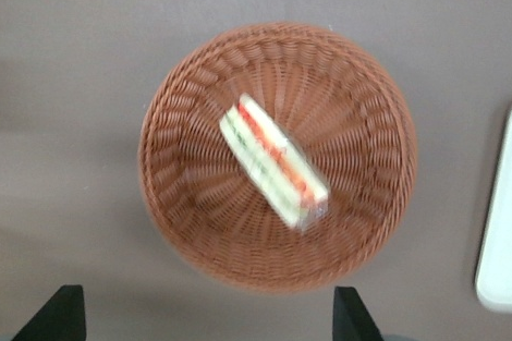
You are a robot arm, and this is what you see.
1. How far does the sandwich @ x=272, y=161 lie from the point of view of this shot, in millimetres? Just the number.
402
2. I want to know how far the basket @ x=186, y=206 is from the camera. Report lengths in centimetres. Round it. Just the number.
49
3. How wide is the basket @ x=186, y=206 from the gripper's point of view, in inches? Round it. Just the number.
11
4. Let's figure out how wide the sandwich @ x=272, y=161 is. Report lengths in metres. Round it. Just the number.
0.05
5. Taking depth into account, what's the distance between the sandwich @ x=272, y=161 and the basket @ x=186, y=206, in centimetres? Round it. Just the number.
14
